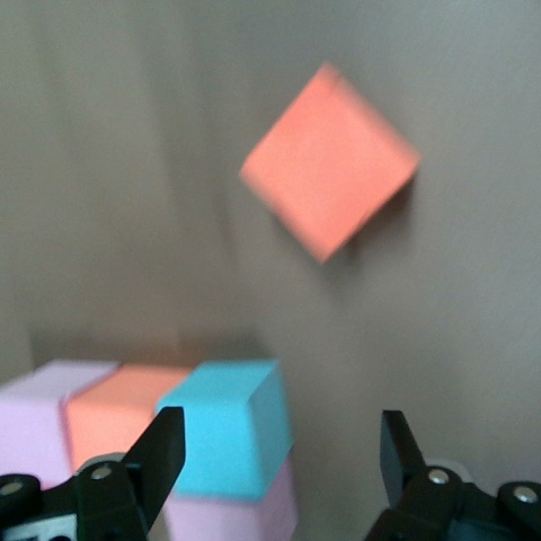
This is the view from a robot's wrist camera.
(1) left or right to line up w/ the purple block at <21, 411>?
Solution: That's left.
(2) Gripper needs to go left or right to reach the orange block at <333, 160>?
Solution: Easy: right.
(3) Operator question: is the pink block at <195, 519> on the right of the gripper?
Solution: nope
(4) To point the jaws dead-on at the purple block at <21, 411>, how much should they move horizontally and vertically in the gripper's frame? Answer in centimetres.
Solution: Move 17.5 centimetres left and 3.6 centimetres down.
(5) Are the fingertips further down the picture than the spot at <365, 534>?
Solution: Nope.
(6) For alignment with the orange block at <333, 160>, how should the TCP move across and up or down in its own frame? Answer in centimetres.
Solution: Move 2.1 centimetres right and 11.1 centimetres up.
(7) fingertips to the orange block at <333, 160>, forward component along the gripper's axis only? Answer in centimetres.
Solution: Estimated 4.7 centimetres.
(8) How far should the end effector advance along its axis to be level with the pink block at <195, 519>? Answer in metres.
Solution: The pink block at <195, 519> is 0.089 metres ahead.
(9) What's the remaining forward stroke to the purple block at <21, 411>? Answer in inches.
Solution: The purple block at <21, 411> is 4.4 inches ahead.
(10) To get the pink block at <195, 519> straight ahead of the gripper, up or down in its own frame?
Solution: Go down.
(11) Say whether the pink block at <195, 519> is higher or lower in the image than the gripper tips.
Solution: In the image, the pink block at <195, 519> appears lower than the gripper tips.
